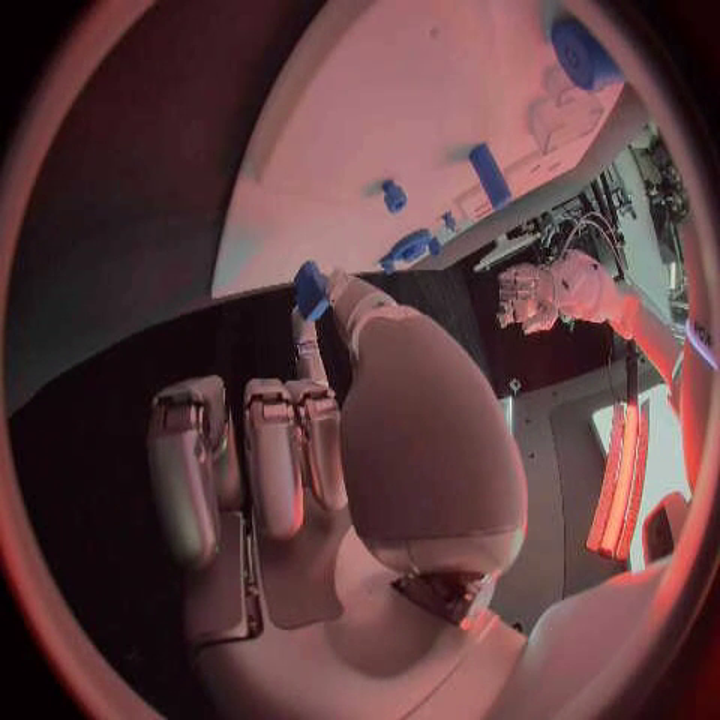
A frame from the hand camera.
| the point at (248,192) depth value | 3.3 inches |
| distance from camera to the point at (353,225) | 6.6 inches |
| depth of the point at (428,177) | 4.7 inches |
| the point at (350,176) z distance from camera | 3.6 inches |
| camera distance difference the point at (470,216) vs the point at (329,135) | 6.9 inches |
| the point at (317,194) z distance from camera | 3.7 inches |
